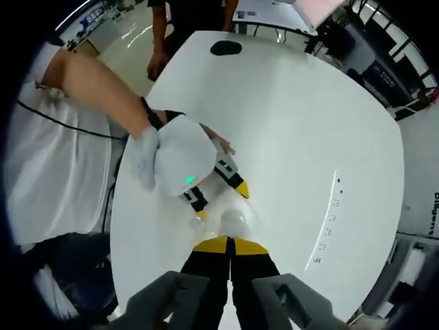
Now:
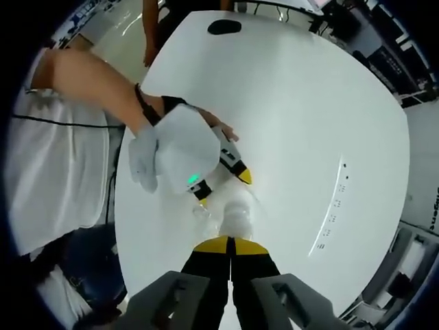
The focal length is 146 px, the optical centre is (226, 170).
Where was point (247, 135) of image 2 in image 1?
[244, 150]
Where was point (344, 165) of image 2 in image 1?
[338, 180]
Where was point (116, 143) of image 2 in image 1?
[117, 154]
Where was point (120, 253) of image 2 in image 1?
[112, 261]
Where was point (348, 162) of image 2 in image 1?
[342, 176]
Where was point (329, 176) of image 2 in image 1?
[324, 190]
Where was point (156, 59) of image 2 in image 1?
[161, 74]
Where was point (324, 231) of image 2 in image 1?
[319, 245]
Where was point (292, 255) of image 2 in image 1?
[288, 268]
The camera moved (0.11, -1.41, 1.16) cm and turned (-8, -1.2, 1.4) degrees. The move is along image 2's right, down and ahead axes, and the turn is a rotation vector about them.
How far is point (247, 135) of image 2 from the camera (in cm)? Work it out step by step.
In image 1: (244, 150)
Lens distortion: small
Without the rotation = (244, 150) rotated by (8, 1.2, -1.4) degrees = (247, 128)
Disparity in y = 128 - 135 = -7 px, too small to triangulate
Estimated depth ~ 29.8 cm
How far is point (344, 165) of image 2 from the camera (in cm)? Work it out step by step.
In image 1: (338, 180)
Lens distortion: too large to triangulate
Estimated depth ~ 29.6 cm
